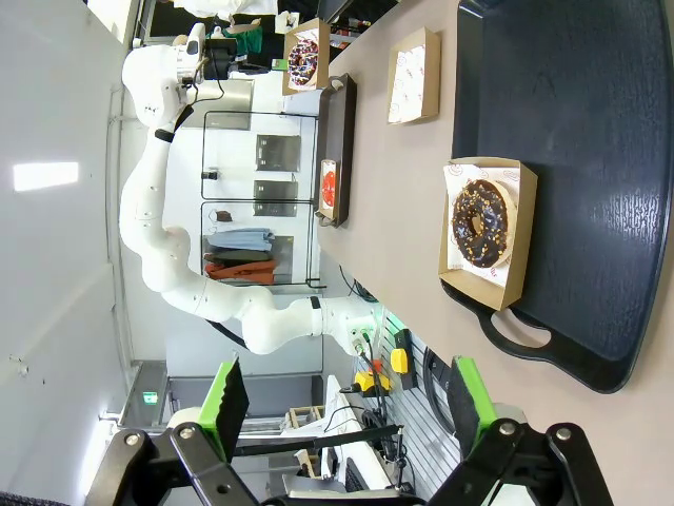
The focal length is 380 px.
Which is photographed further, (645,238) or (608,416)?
(608,416)

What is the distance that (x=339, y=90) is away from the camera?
3.046 ft

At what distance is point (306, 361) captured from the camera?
4.653 meters

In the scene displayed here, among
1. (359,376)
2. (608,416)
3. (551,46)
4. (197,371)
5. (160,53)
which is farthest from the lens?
(197,371)

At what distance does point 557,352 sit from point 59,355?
332.6 centimetres

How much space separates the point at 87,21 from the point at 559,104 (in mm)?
3776

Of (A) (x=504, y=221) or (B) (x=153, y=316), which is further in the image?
(B) (x=153, y=316)

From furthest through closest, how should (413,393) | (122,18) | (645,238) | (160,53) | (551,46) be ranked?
(122,18) → (413,393) → (160,53) → (551,46) → (645,238)

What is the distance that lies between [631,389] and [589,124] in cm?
22.1

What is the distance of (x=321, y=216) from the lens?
110.5cm

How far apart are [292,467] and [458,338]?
3.240 meters

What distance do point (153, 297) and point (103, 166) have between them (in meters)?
1.606

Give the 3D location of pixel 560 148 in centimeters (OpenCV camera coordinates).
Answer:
(20.0, -10.4, 30.0)

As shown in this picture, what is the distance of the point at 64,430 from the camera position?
2303 millimetres

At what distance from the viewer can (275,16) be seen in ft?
8.646

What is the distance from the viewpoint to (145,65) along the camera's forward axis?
0.625 m

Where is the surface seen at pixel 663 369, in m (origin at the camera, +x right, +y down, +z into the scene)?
(0.236, 0.079, 0.201)

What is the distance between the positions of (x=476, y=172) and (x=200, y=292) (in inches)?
30.86

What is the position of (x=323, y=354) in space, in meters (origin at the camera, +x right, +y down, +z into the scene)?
(-0.221, 1.119, 4.511)

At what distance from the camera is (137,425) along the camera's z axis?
341.4 centimetres

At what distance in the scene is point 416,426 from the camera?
85.6 cm

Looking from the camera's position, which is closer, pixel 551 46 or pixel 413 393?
pixel 551 46

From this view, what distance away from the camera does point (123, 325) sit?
3.935 meters
